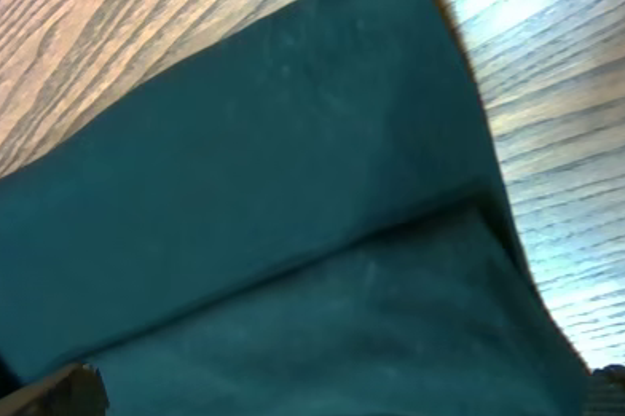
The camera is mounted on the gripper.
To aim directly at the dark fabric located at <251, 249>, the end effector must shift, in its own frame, down.
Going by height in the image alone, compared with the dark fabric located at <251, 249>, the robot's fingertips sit lower.
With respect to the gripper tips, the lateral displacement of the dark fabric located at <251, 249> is 45 millimeters left.
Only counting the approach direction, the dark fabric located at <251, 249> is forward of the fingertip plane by 142 millimeters.
